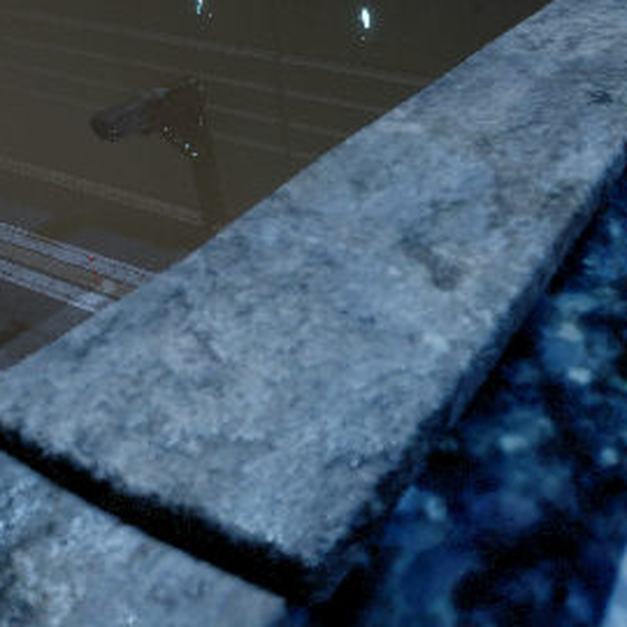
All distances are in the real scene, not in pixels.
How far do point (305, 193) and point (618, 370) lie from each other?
1.09 ft

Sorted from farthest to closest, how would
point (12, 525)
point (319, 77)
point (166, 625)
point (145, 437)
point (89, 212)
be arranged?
point (89, 212)
point (319, 77)
point (145, 437)
point (12, 525)
point (166, 625)

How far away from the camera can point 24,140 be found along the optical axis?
3045cm

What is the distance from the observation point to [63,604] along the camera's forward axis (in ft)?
1.28

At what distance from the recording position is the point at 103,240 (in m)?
25.4

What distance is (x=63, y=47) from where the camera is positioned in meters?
25.9

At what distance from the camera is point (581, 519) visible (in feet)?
1.45

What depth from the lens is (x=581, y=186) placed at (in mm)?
666

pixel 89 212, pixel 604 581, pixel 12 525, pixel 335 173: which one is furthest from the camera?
pixel 89 212

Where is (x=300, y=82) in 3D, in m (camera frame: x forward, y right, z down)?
(20.56, -0.22, -6.43)

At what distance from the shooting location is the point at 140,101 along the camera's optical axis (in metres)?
21.4

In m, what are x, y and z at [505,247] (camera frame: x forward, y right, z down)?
(0.60, 0.16, -0.06)

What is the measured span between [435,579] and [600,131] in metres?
0.54

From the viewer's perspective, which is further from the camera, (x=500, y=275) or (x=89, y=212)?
(x=89, y=212)

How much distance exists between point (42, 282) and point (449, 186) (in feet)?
80.0

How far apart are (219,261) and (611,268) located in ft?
1.13

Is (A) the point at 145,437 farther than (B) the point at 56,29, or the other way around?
(B) the point at 56,29

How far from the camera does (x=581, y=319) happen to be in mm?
583

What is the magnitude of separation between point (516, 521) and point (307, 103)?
21.3 m

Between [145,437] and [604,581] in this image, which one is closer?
[604,581]

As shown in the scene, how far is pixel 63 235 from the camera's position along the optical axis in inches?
1020

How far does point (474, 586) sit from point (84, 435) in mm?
248

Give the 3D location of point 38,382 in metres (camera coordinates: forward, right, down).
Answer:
(0.53, -0.17, 0.04)
